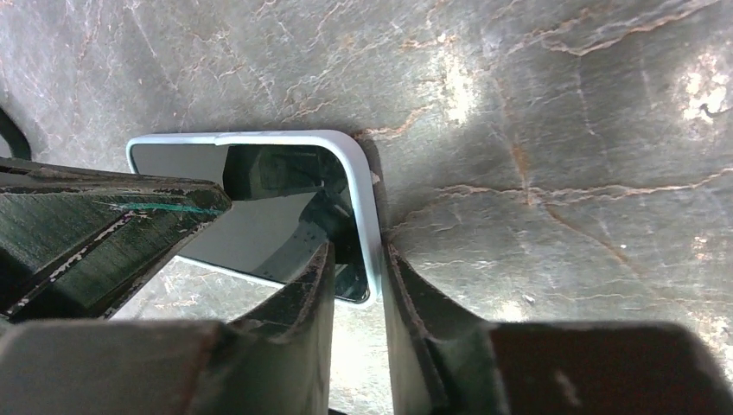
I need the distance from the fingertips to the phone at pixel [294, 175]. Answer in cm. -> 4.0 cm
